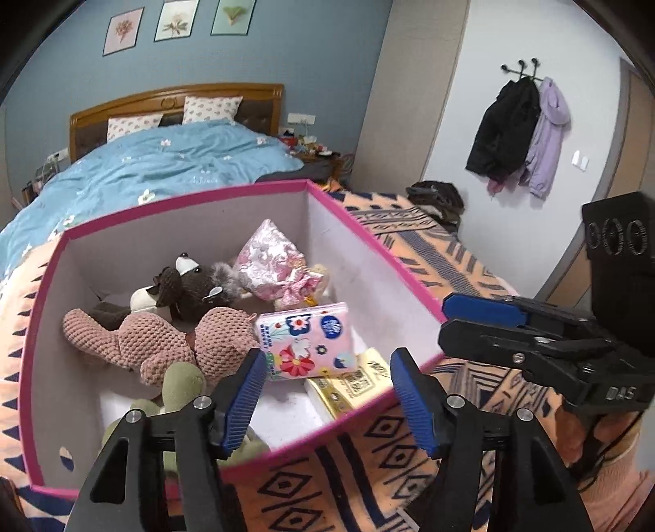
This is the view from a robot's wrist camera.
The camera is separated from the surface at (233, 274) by 226 mm.
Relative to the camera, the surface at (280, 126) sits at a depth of 1774 mm.
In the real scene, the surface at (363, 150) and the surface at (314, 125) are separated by 538 mm, point to point.
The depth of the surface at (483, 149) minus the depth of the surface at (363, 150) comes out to -1084 mm.
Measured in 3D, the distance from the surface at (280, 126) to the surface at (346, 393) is 2187 mm.
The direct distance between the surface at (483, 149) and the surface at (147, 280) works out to 1566 mm.
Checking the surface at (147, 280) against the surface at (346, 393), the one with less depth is the surface at (346, 393).
